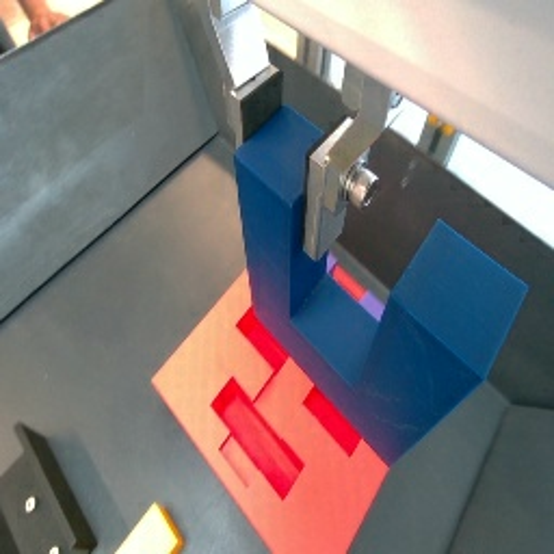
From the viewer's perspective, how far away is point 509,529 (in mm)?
319

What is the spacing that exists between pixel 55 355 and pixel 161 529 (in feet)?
0.759

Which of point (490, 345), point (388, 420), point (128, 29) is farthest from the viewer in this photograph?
point (128, 29)

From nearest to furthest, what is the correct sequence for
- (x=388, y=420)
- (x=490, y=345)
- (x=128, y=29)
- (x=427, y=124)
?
(x=490, y=345) < (x=388, y=420) < (x=427, y=124) < (x=128, y=29)

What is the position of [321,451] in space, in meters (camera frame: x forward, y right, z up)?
(0.337, 0.051, -0.131)

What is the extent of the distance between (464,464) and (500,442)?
0.045 meters

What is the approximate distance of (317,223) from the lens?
0.124 metres

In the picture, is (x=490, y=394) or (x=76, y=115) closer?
(x=490, y=394)

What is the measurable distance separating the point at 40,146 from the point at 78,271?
140 millimetres

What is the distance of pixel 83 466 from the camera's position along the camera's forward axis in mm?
381

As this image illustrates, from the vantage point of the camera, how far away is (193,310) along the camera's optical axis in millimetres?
462

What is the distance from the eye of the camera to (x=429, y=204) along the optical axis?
34.4cm

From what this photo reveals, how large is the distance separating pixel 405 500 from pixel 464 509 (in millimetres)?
63

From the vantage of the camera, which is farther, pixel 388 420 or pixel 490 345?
pixel 388 420

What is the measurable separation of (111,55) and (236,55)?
1.621 feet

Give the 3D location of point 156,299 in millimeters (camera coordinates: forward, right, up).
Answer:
(468, -158, -24)

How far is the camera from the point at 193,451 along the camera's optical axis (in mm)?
388

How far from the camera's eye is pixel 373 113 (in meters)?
0.101

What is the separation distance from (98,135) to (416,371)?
0.531 meters

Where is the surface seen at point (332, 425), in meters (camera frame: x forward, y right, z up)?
(0.387, 0.070, -0.128)

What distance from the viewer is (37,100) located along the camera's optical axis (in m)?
0.465

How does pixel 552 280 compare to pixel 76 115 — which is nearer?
pixel 552 280

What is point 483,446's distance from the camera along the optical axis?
0.391 meters
